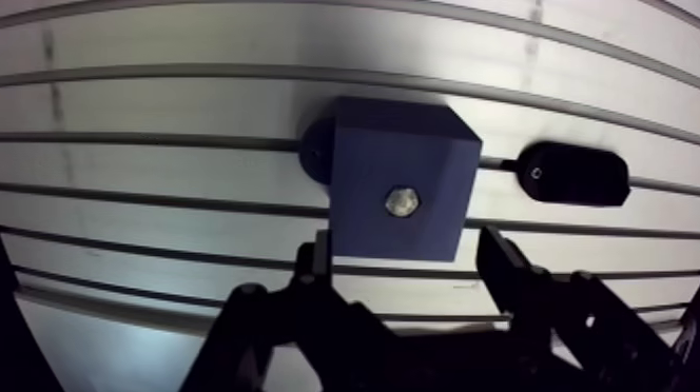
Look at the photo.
Operator: Would you say the black holder seen at (571, 174) or the blue block seen at (367, 156) is farther from the camera? Answer in a sentence.
Robot: Of the two, the black holder seen at (571, 174) and the blue block seen at (367, 156), the farther is the black holder.
